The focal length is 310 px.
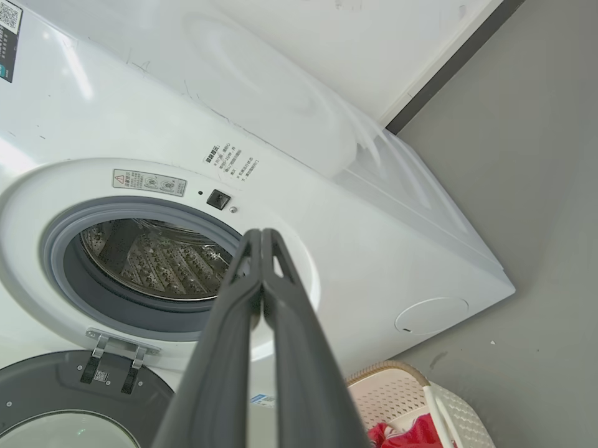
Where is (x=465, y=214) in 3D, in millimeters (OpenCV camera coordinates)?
(335, -20, 668)

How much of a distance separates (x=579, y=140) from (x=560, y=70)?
6.87 inches

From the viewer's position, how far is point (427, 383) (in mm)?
425

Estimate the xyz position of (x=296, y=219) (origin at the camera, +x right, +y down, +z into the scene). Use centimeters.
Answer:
(-0.4, -0.6, 36.5)

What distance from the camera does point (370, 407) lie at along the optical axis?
22.34 inches

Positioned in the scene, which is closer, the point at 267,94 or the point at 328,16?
the point at 267,94

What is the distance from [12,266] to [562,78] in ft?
3.295

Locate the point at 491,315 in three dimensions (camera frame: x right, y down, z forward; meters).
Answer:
(0.315, 0.151, 0.544)

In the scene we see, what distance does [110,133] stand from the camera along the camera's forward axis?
10.74 inches

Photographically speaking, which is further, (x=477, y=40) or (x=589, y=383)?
(x=477, y=40)

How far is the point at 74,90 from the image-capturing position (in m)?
0.244

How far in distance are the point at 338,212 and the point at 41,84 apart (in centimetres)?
31.8

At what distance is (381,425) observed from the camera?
1.919 ft

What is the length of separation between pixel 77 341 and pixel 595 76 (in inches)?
41.01

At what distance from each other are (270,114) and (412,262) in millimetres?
269

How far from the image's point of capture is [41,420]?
452mm

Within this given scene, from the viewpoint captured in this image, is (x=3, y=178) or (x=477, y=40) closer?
(x=3, y=178)

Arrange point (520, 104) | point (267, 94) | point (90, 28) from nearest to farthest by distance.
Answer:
point (90, 28)
point (267, 94)
point (520, 104)

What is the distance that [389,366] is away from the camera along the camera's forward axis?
0.478 meters

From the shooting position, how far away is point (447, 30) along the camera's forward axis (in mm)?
793

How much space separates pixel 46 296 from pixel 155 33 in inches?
17.76

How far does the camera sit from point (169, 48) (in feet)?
1.023

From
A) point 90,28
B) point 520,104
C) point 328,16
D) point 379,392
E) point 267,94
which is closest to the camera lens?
point 90,28
